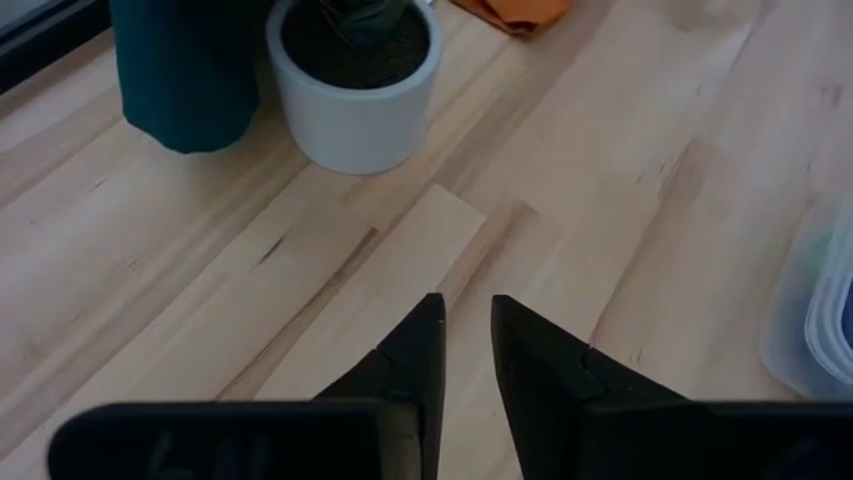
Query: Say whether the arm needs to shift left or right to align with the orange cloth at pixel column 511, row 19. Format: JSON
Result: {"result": "right"}
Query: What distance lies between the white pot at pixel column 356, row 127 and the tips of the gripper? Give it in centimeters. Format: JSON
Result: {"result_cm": 16.0}
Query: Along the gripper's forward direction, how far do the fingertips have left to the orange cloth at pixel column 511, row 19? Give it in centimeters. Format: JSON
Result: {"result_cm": 29.3}
